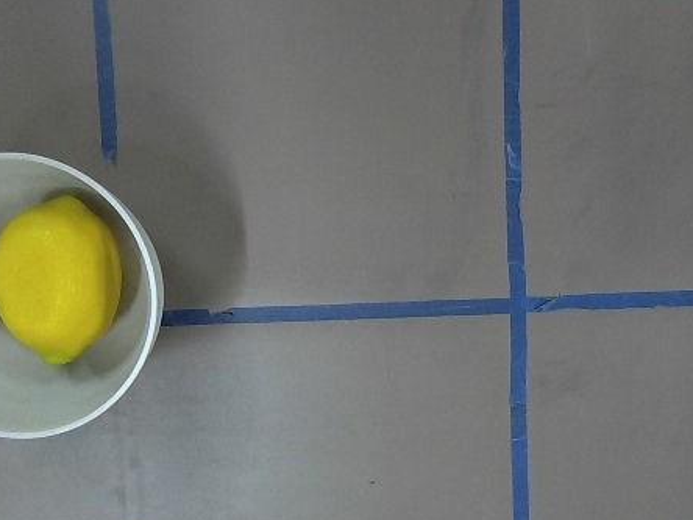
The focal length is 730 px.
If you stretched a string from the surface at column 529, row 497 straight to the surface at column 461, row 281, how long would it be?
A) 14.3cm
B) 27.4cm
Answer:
A
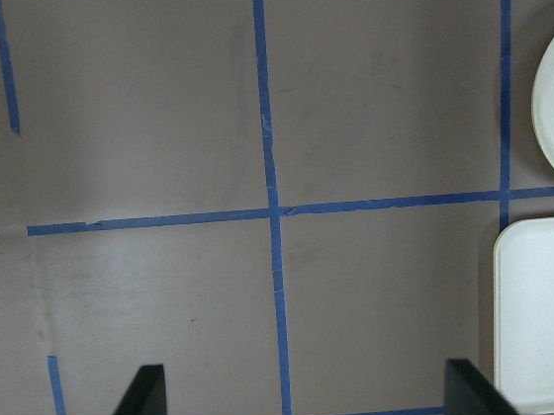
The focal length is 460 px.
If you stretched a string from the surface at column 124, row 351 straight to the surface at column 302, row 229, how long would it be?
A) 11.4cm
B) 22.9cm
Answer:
B
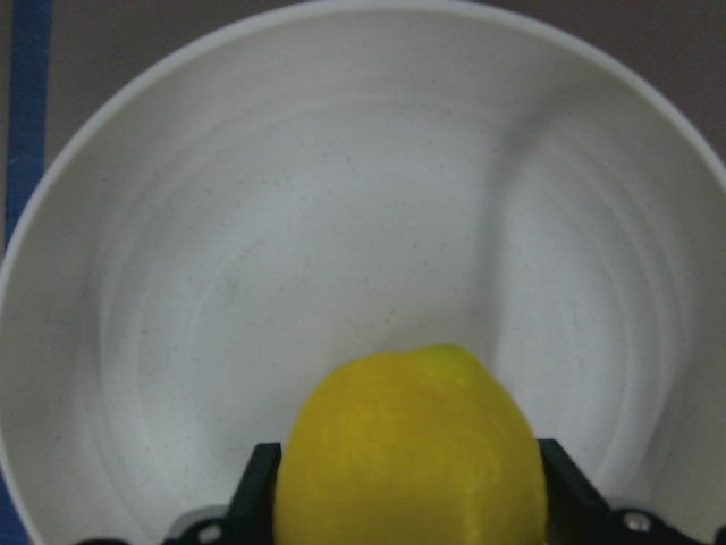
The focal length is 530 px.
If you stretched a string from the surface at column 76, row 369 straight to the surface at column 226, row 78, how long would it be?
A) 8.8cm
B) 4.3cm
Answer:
A
